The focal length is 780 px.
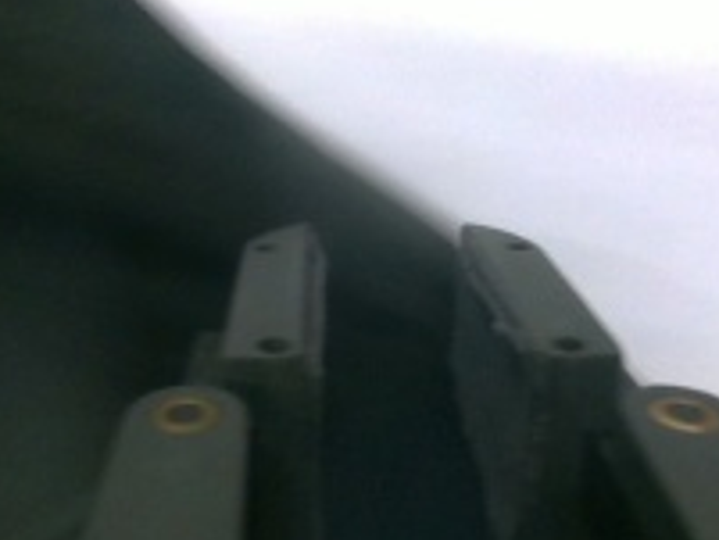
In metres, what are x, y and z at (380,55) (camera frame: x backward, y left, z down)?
(-0.144, -0.004, -0.040)

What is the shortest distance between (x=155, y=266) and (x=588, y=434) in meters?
0.09

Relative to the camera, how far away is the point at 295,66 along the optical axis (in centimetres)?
14.3

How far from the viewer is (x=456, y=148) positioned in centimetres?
13.4

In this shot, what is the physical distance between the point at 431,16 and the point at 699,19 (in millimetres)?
50

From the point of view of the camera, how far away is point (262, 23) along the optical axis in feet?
0.48

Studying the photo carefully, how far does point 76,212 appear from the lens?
142 mm

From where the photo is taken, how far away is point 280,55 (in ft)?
0.47

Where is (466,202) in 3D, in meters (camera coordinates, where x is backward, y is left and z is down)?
(-0.129, -0.017, -0.011)

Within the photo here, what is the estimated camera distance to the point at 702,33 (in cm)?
14.6

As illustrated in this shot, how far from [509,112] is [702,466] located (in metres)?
0.09

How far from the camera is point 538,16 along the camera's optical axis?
149 mm

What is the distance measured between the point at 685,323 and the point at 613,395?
5.3 centimetres

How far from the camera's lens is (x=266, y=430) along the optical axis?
7.4cm

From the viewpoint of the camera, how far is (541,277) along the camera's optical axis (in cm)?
8.7

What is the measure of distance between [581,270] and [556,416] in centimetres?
5.4

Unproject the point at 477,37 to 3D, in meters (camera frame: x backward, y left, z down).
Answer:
(-0.146, -0.022, -0.044)
